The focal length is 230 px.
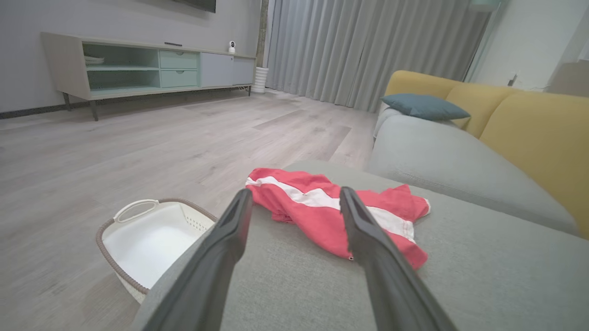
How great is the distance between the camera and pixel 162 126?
1573 millimetres

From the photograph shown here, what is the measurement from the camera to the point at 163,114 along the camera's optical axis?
1.805m

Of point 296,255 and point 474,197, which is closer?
point 296,255

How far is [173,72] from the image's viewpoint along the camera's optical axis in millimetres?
1904

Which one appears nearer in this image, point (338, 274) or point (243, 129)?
point (338, 274)

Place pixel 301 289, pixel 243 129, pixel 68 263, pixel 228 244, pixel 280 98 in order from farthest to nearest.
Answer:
1. pixel 280 98
2. pixel 243 129
3. pixel 68 263
4. pixel 301 289
5. pixel 228 244

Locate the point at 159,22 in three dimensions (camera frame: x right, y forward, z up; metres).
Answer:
(-1.210, 1.951, 1.371)

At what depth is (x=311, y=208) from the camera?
1.035 feet

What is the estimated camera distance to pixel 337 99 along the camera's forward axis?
12.379ft

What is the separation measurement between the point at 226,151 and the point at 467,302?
52.48 inches

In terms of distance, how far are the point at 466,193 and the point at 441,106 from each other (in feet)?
4.169

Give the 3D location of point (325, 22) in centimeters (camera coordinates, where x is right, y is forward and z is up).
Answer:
(47.2, 339.3, 234.2)

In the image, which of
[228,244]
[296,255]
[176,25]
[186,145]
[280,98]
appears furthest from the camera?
[280,98]

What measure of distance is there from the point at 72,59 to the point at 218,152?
1.048 metres

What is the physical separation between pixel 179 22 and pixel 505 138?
9.057ft

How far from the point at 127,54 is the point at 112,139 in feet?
2.579

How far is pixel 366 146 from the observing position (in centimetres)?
197.8

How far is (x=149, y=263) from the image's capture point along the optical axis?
548 mm

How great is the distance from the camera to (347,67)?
11.624 ft

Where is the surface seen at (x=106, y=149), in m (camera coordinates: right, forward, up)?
(-1.007, 1.170, 0.137)

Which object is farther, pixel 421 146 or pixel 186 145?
pixel 186 145

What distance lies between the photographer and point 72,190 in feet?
2.805

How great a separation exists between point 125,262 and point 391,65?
12.631 feet
